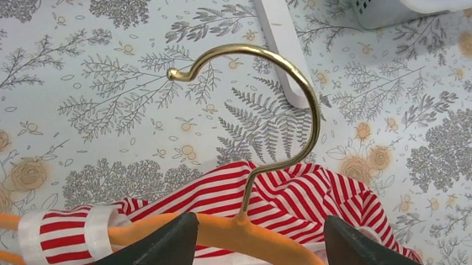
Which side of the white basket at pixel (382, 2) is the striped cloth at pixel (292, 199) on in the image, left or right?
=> Left
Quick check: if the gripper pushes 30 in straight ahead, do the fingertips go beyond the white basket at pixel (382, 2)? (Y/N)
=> Y
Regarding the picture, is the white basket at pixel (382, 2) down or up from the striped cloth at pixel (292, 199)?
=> Up
